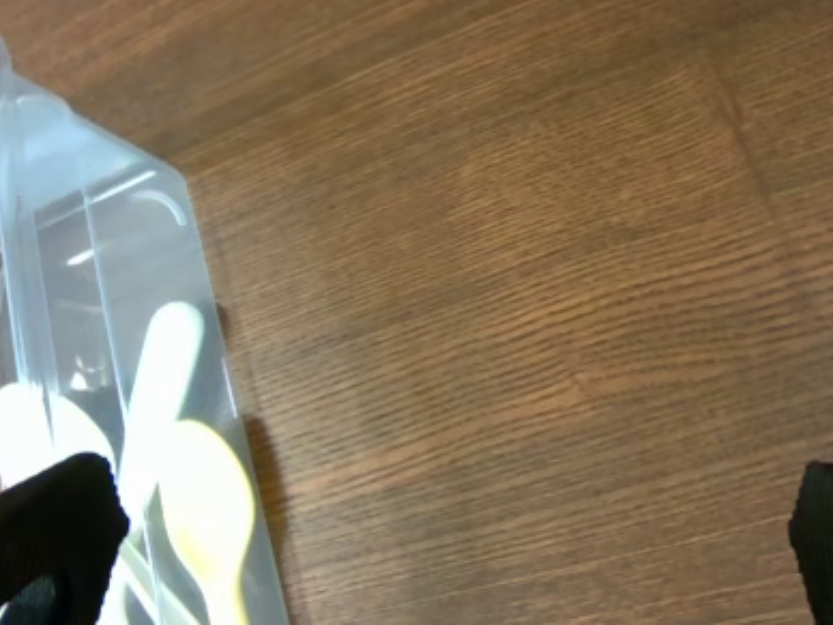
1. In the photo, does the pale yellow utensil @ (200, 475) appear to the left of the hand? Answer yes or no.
yes
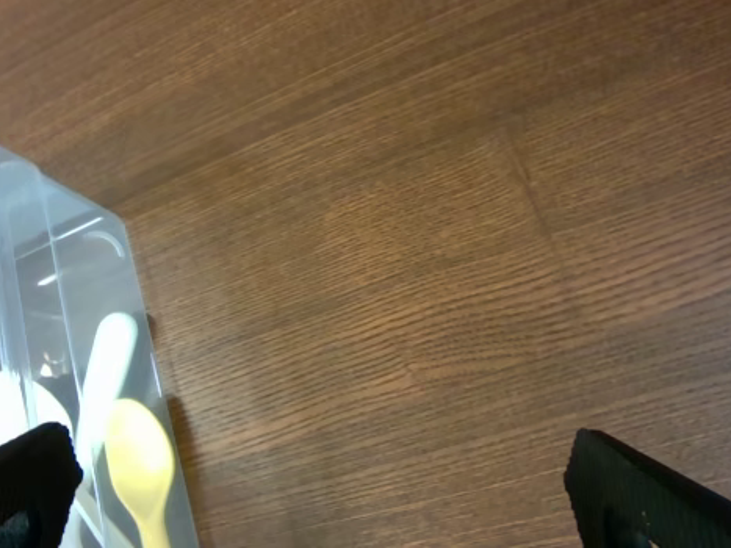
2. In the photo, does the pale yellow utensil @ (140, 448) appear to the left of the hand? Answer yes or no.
yes
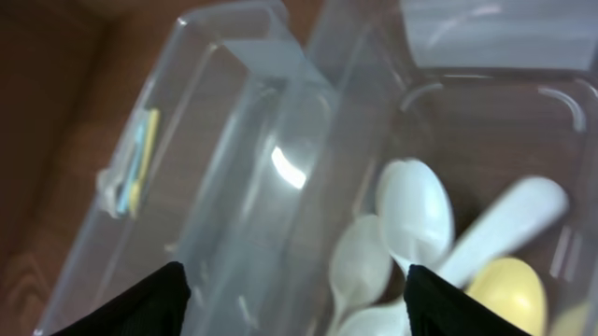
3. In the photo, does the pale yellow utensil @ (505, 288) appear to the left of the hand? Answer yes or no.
no
